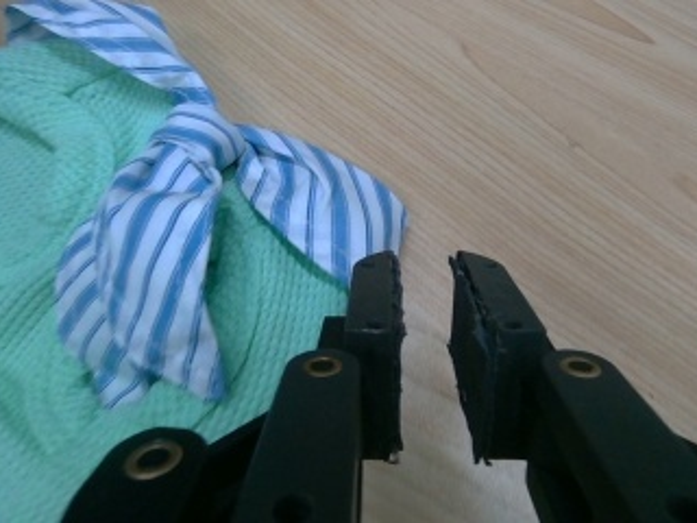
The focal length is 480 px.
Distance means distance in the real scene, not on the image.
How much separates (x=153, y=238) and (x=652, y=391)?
0.443 ft

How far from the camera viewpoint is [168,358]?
117mm

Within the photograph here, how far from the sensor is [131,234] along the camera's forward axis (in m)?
0.115

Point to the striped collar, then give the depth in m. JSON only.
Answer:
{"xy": [208, 205], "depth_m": 0.098}

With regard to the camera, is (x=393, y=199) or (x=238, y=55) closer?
(x=393, y=199)

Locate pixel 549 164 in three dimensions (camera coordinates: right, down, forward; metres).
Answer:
(0.068, -0.033, 0.154)

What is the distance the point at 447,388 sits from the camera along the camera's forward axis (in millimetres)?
127

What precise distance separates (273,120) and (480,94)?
0.243ft

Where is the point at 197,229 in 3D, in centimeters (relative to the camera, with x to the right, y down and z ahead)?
(-3.2, -0.7, 10.4)

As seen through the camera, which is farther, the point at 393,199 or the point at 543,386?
the point at 393,199

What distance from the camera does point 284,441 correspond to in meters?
0.055

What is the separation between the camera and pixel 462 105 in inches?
6.49

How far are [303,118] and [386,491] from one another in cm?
12.0

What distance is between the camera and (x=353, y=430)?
0.181 ft

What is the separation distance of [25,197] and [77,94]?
0.035 meters

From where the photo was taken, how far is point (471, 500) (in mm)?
117

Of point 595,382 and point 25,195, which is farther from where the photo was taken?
point 25,195

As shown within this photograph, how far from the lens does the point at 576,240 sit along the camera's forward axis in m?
0.143
